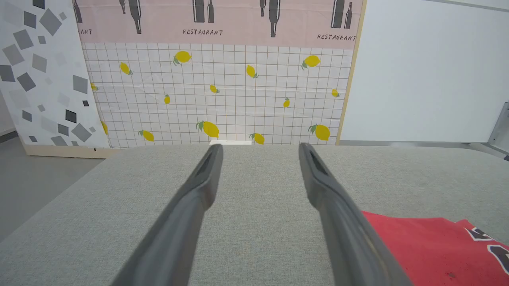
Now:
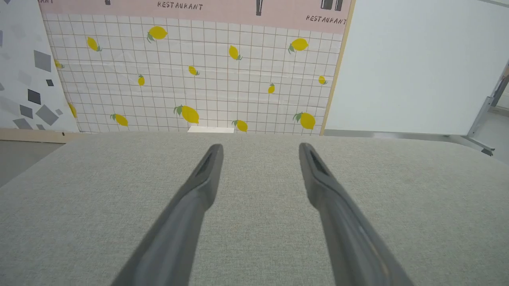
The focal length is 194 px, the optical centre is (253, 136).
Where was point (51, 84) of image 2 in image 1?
[87, 104]
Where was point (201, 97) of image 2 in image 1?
[221, 113]
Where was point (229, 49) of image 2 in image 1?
[247, 69]
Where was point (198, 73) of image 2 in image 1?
[218, 91]
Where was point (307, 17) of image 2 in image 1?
[319, 36]
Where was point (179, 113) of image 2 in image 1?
[201, 128]
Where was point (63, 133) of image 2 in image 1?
[94, 149]
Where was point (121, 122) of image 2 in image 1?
[148, 138]
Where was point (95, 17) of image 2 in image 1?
[128, 45]
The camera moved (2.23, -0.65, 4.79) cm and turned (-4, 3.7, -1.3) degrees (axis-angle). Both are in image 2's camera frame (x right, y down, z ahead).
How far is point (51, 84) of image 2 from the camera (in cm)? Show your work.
Match in image 1: (87, 104)
Lens distortion: too large to triangulate
Depth by eye ≈ 85.9 cm
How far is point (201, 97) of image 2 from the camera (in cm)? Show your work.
Match in image 1: (221, 113)
Lens distortion: small
Without the rotation = (221, 113) rotated by (4, -3.7, 1.3) degrees = (208, 98)
Parallax in x = 208 - 201 = 7 px, too small to triangulate
Depth by eye ≈ 92.4 cm
